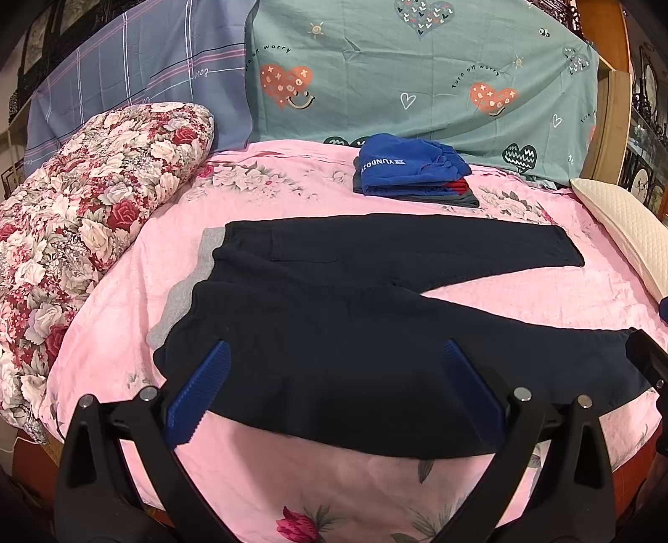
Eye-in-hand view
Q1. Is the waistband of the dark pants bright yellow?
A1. No, the waistband is grey.

Q2. What is the true 3D distance from the surface at (516, 307) to the surface at (292, 399)? I need it in millimeters.
A2. Just about 286 mm.

Q3. What is the distance between the camera and the pink floral bed sheet located at (293, 184)? I need it in millimeters.
A3. Roughly 511 mm.

Q4. Estimate how far from the lens the surface at (298, 96) is. I need it in millimeters.
A4. Roughly 589 mm from the viewpoint.

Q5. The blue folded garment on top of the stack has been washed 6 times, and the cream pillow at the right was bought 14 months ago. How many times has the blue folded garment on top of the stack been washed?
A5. It has been washed 6 times.

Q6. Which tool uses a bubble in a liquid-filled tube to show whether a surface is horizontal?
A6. A spirit level uses a bubble to show whether a surface is horizontal.

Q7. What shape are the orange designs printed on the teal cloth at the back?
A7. The orange designs are heart-shaped.

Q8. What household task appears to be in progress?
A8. Someone appears to be folding laundry on a bed using grippers.

